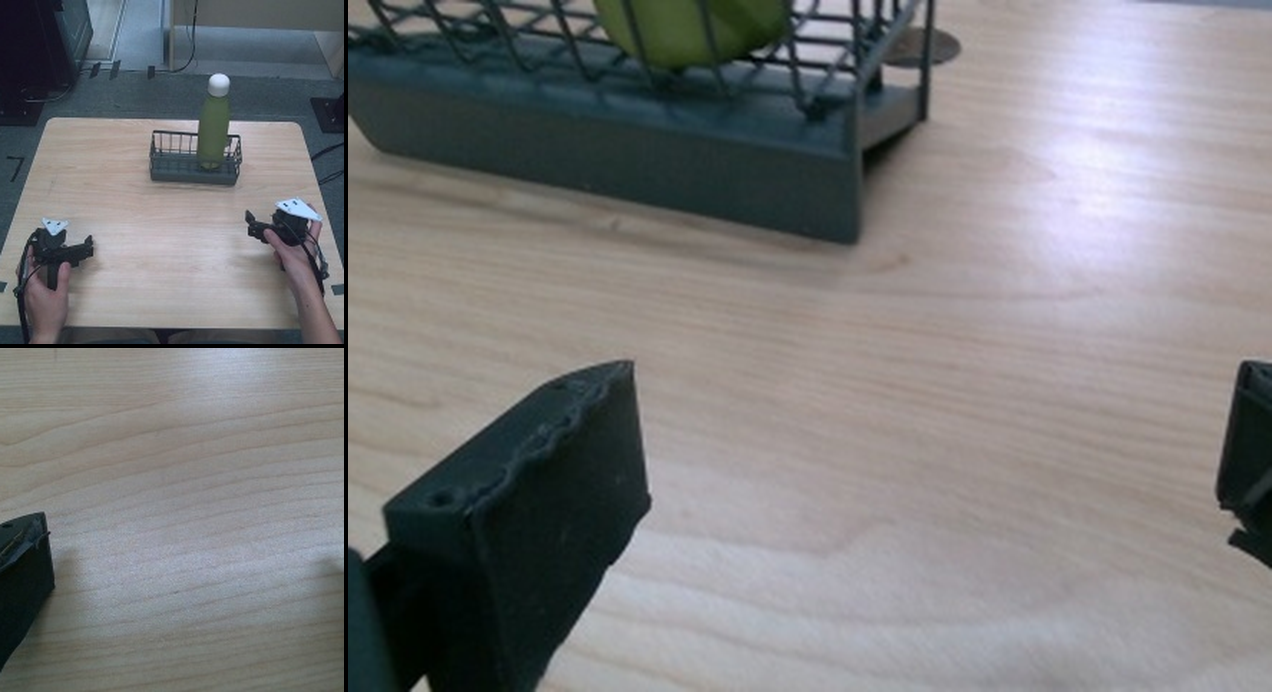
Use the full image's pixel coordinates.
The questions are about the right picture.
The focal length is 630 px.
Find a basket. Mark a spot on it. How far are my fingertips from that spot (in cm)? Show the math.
Where the fingertips would meet: at (928, 382), depth ≈ 11.2 cm
Basket: at (614, 143), depth ≈ 22.9 cm
Ahead = object depth − fingertip depth = 22.9 − 11.2 = 11.7 cm
Right of the fingertips ≈ -10.5 cm
Down from the fingertips ≈ -8.1 cm
Total distance = √(ahead² + right² + down²) = √(11.7² + (-10.5)² + (-8.1)²) = 17.7 cm
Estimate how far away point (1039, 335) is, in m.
0.196
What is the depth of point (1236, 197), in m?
0.238
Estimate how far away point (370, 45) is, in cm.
25.3
